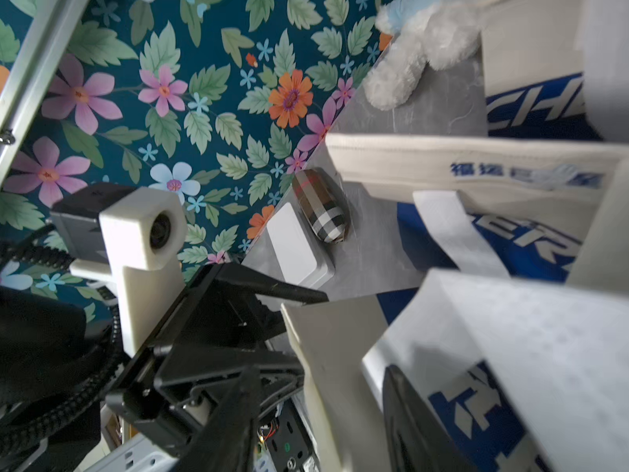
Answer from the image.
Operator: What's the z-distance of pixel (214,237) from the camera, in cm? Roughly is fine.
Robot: 61
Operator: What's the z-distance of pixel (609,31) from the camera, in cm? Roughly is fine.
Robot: 12
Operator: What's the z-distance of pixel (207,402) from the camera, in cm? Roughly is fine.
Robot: 15
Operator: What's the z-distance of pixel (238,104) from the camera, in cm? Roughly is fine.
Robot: 48
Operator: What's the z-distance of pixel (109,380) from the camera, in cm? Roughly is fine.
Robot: 16
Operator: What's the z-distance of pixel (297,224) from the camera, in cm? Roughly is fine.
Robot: 45
